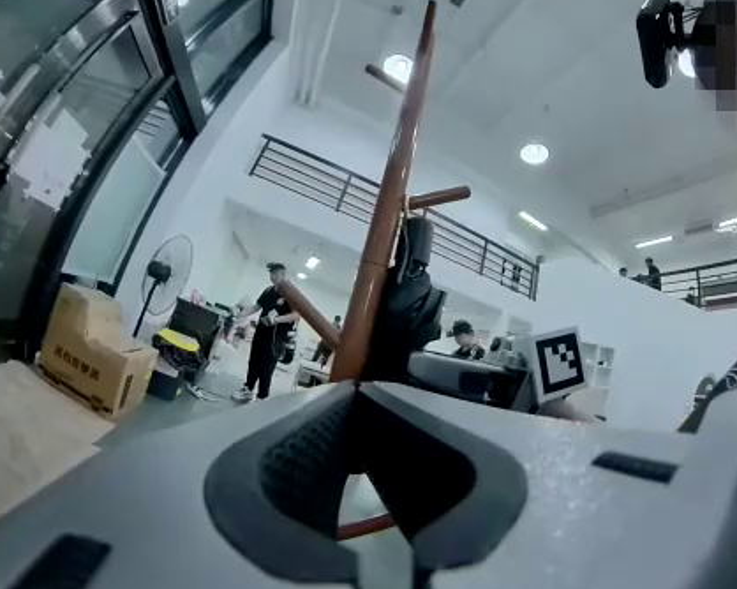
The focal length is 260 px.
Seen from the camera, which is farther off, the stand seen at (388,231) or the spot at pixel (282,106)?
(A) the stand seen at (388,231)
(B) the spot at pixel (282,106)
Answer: B
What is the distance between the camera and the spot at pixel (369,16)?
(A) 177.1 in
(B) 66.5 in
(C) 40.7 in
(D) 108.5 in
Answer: D
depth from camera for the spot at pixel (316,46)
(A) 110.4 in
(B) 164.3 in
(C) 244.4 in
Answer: A
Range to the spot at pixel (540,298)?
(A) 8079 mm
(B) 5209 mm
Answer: B
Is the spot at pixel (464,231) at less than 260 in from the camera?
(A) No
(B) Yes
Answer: B
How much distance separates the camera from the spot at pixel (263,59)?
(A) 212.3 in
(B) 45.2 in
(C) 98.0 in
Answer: C
